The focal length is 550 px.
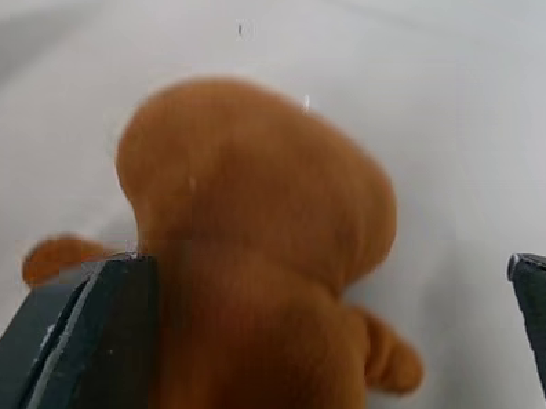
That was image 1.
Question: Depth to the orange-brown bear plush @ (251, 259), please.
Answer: 9.8 cm

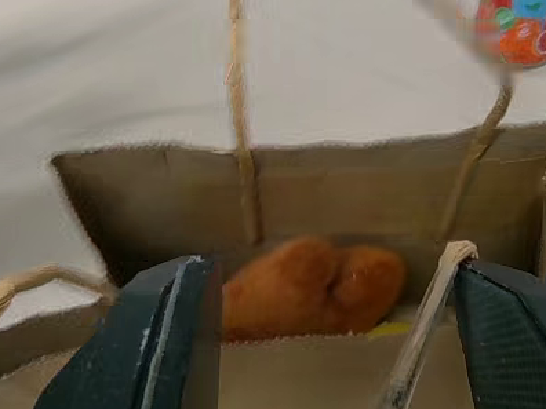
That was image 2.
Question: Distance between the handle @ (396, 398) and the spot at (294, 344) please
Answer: 2.0 cm

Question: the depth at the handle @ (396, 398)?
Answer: 9.5 cm

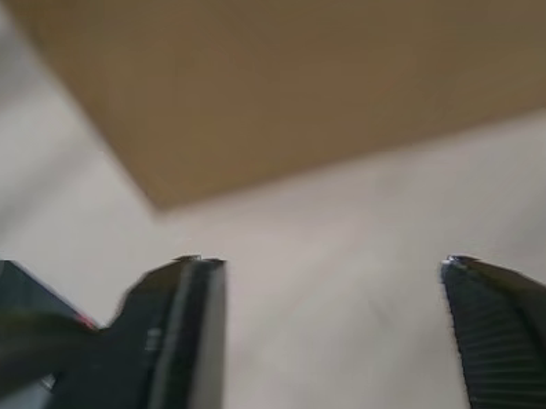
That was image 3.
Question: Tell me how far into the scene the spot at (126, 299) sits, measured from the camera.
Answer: 7.6 cm

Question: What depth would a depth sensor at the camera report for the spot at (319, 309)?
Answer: 21.7 cm

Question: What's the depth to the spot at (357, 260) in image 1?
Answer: 10.7 cm

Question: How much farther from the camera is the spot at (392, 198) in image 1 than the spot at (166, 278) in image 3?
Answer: 4.2 cm

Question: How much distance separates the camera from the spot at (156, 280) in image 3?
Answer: 8.1 cm

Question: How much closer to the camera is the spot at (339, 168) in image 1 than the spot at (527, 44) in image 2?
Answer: 27.5 cm

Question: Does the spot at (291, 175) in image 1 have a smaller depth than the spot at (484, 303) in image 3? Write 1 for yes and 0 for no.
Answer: 0

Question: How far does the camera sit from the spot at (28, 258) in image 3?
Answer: 27.3 cm

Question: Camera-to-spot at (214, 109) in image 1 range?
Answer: 11.2 cm

